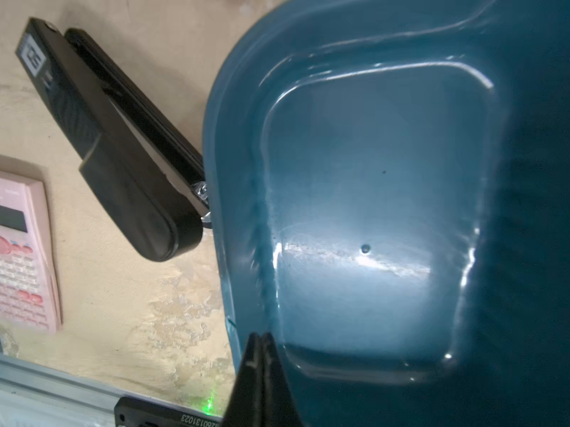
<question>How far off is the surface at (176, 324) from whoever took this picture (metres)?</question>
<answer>0.216 metres</answer>
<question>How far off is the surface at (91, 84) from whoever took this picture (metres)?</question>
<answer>0.122 metres</answer>
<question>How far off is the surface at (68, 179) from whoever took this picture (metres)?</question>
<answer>0.176 metres</answer>
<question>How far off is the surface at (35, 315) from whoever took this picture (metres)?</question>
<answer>0.212 metres</answer>
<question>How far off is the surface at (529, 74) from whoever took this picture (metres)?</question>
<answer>0.118 metres</answer>
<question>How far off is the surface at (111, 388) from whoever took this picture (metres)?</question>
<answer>0.259 metres</answer>
